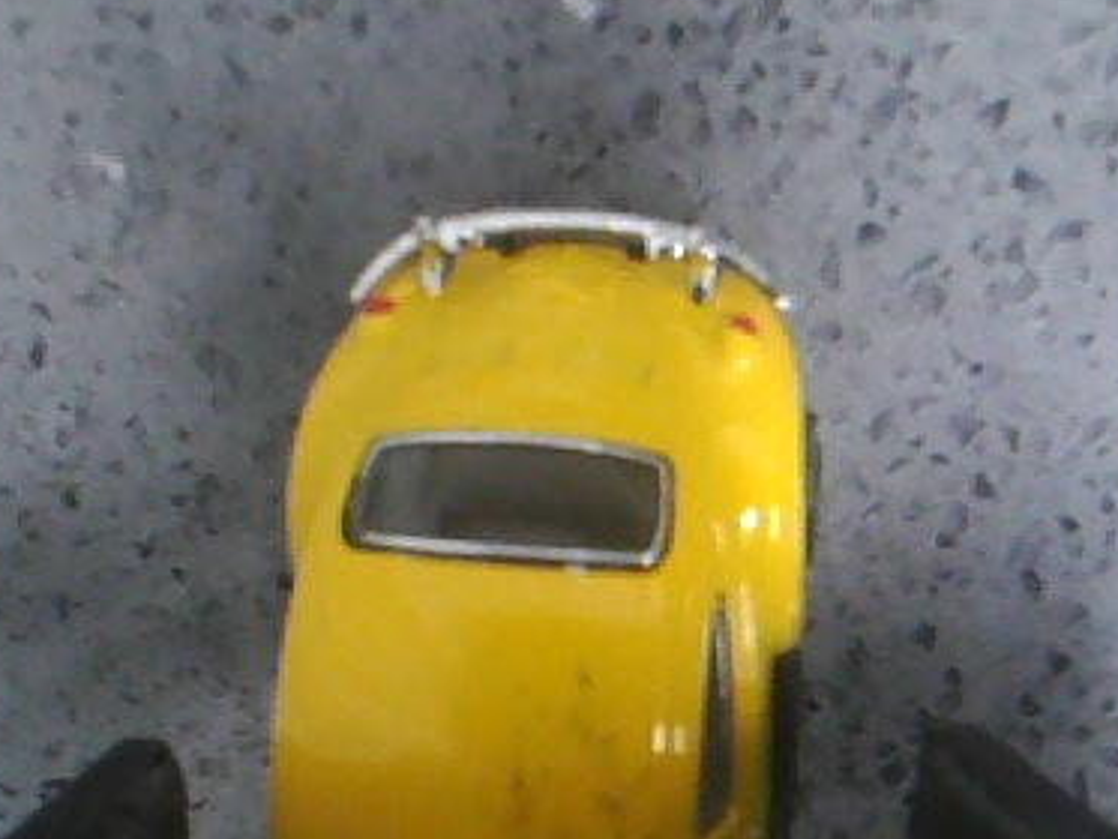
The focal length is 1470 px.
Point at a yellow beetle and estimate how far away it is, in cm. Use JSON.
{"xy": [553, 459], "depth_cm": 10.5}
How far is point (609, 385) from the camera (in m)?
0.108
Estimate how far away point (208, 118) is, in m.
0.141
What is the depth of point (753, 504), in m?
0.108
